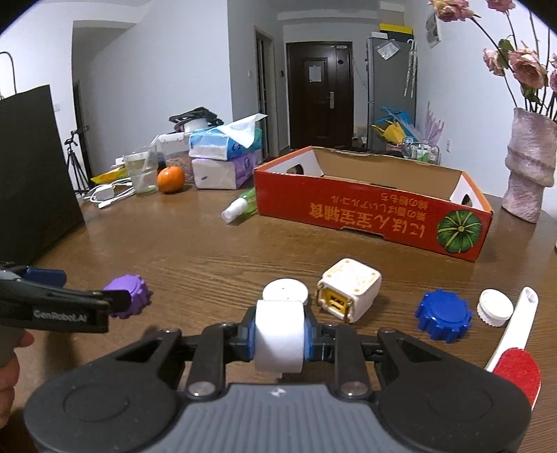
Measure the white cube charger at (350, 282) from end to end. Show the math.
Physical span ≈ 5.2 cm
Opposite edges: (332, 315), (362, 263)
Span in pixels = √((362 − 332)² + (315 − 263)²) = 60 px
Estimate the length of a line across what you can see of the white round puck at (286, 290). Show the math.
Physical span ≈ 4.1 cm
Opposite edges: (263, 288), (308, 292)
Span in pixels = √((308 − 263)² + (292 − 288)²) = 45 px
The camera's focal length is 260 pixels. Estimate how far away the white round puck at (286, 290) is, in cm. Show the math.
Depth = focal length × physical span ÷ span in pixels = 260 × 4.1 ÷ 45 = 23.7 cm
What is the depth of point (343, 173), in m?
0.52
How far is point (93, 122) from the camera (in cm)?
284.9
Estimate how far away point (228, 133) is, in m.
0.46
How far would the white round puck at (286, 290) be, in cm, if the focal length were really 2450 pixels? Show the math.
Depth = focal length × physical span ÷ span in pixels = 2450 × 4.1 ÷ 45 = 223.2 cm
